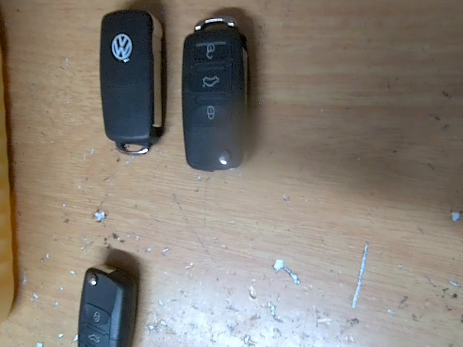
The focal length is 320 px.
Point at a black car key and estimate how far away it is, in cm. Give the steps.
Location: (216, 45)
Edge pixels: (182, 93), (247, 93)
Span in the image = 247 − 182 = 65 px
Actual span ≈ 3.2 cm
Depth = focal length × actual span / span in the image = 320 × 3.2 / 65 = 15.8 cm
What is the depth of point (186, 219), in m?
0.19
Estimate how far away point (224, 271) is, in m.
0.18
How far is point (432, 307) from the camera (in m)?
0.15
